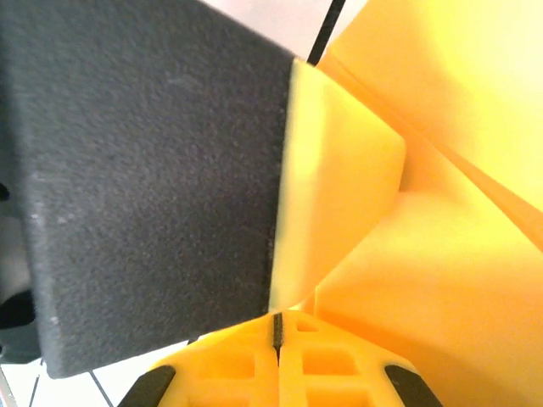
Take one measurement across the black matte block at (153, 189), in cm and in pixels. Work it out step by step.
Physical size: about 3.1 cm
Endpoints: (19, 189), (278, 189)
Size in pixels = 278 - 19 = 259 px
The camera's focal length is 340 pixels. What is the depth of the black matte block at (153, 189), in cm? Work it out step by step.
Distance from the camera = focal length * physical size / size in pixels = 340 * 3.1 / 259 = 4.1 cm
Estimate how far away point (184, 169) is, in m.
0.041
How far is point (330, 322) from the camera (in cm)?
9.2
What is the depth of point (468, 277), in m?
0.073
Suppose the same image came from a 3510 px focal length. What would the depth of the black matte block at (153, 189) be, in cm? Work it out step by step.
Distance from the camera = focal length * physical size / size in pixels = 3510 * 3.1 / 259 = 42.0 cm
